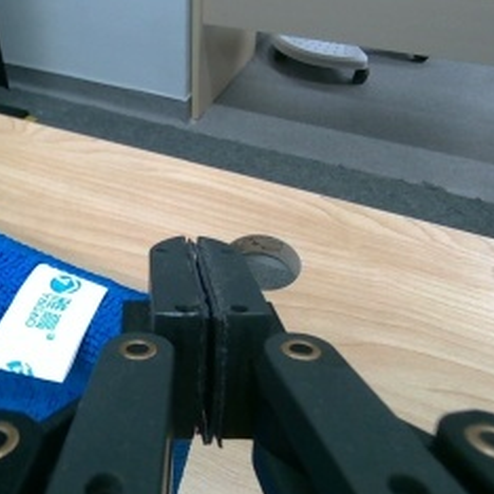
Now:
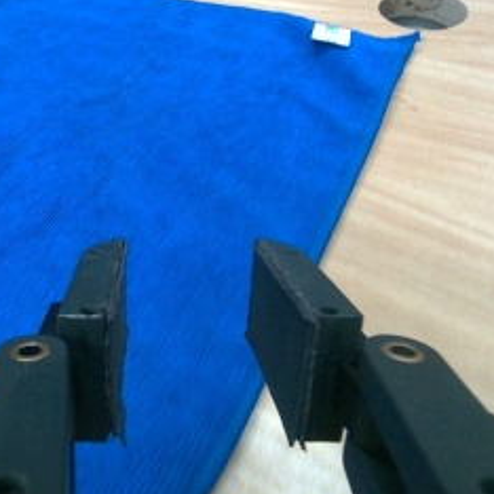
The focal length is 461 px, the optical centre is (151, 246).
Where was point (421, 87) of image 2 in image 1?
hidden
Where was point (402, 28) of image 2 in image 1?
hidden
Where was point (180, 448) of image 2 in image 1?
out of view
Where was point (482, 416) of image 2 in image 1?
on the gripper
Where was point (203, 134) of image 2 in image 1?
hidden
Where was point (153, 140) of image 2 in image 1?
out of view
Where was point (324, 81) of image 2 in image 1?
hidden
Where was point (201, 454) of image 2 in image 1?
out of view
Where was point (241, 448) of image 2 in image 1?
out of view
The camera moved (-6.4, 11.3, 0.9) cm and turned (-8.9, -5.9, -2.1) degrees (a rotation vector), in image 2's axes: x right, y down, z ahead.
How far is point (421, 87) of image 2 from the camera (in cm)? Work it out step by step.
Match in image 1: hidden, so can't triangulate
Depth by eye ≈ 23.7 cm
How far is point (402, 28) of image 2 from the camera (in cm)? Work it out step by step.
Match in image 1: hidden, so can't triangulate
Depth by eye ≈ 27.1 cm
